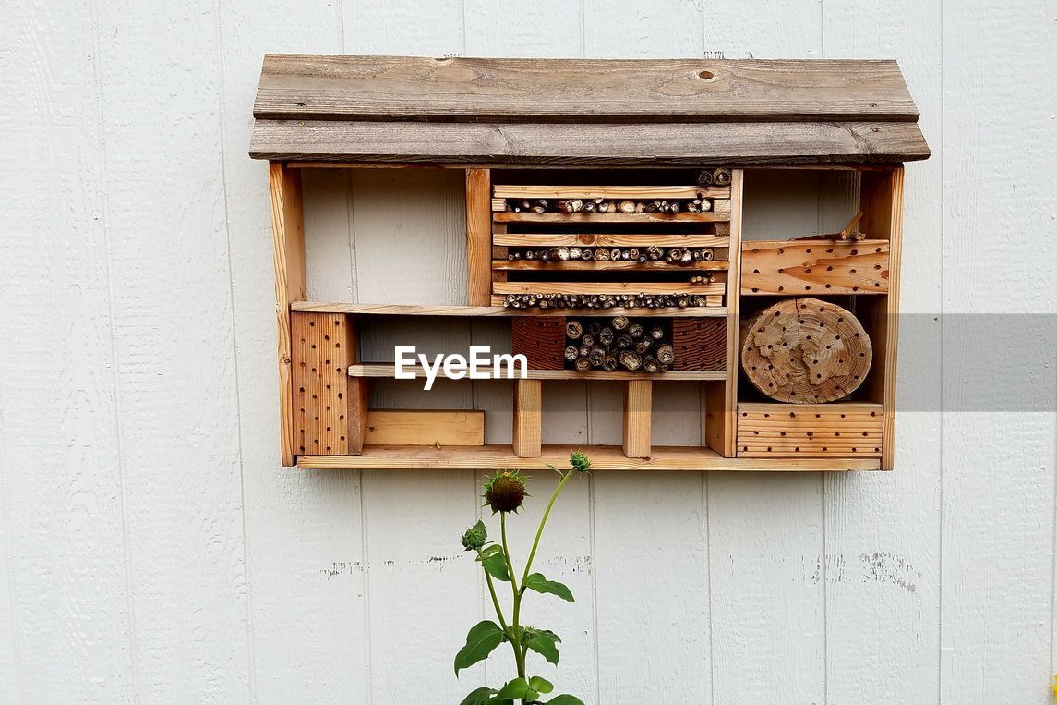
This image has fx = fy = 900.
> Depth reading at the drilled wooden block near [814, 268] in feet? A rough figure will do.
5
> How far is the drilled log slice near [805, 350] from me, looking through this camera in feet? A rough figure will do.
5
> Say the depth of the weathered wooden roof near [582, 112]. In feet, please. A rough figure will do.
5
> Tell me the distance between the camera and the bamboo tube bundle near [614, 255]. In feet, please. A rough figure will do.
5
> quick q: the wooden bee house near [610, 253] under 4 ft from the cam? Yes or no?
No
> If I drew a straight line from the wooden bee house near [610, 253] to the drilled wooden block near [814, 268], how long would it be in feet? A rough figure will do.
1
